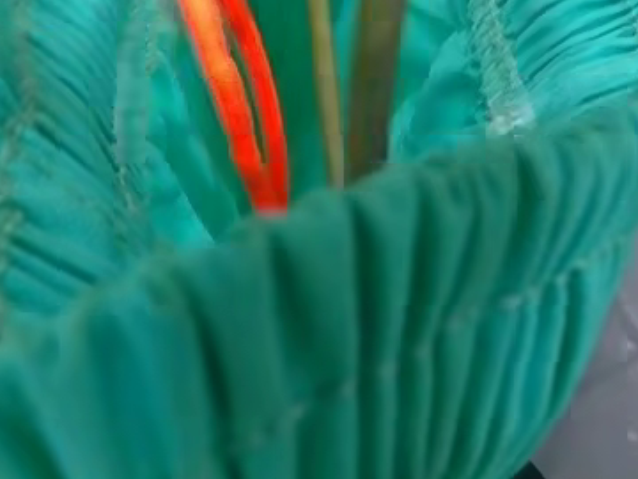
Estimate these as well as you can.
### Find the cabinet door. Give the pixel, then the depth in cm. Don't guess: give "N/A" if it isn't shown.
N/A

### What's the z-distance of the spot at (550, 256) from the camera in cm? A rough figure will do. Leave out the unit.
7

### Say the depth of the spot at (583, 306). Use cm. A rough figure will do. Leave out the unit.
7

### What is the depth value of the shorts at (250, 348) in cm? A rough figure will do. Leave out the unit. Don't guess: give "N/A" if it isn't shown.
6

